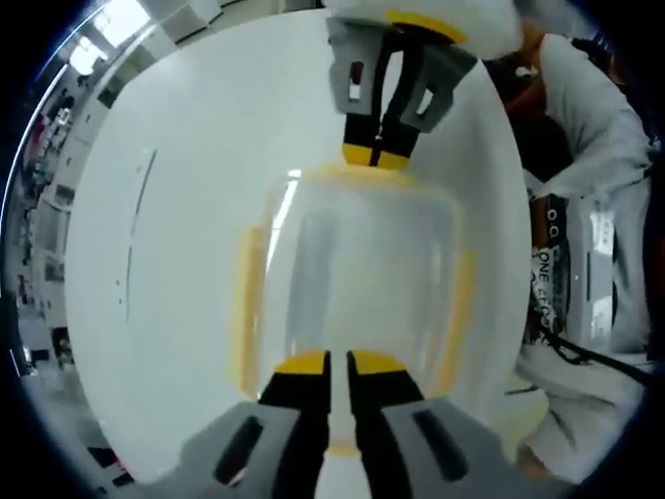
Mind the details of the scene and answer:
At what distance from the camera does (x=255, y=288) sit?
0.210 m

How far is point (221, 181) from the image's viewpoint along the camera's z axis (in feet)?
0.751

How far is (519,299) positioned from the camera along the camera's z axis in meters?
0.183

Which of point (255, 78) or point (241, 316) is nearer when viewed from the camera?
point (241, 316)

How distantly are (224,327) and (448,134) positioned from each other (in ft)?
1.121

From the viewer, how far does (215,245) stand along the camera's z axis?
220 mm

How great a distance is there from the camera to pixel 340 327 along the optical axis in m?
0.198

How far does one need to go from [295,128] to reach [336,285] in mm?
185

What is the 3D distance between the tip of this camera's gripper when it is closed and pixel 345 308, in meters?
0.077

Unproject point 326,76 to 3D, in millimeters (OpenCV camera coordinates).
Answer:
(-14, -244, 237)

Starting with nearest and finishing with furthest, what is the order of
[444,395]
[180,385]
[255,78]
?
[444,395] → [180,385] → [255,78]

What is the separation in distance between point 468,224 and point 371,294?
0.126 metres

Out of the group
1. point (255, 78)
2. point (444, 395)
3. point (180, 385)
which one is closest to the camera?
point (444, 395)

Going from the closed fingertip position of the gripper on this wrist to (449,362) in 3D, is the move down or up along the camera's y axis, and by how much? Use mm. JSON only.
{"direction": "down", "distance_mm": 67}

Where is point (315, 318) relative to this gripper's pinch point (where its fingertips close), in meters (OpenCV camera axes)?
(-0.018, 0.016, 0.077)

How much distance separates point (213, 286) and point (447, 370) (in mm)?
270

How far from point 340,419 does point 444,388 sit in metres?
0.117

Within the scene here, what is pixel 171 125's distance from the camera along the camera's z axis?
0.259 meters

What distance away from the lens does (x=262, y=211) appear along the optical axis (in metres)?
0.218

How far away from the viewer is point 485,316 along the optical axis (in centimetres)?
18.6

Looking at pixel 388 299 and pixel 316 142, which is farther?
pixel 316 142

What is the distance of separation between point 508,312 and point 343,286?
193mm

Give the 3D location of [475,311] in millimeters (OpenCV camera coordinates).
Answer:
(144, 64, 188)

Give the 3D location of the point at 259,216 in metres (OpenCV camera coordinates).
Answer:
(-0.081, -0.034, 0.218)

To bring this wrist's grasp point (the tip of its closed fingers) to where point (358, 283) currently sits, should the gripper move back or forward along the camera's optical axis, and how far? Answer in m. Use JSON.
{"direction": "forward", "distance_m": 0.077}

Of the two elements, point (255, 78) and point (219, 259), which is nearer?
point (219, 259)

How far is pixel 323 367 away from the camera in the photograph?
0.300 feet
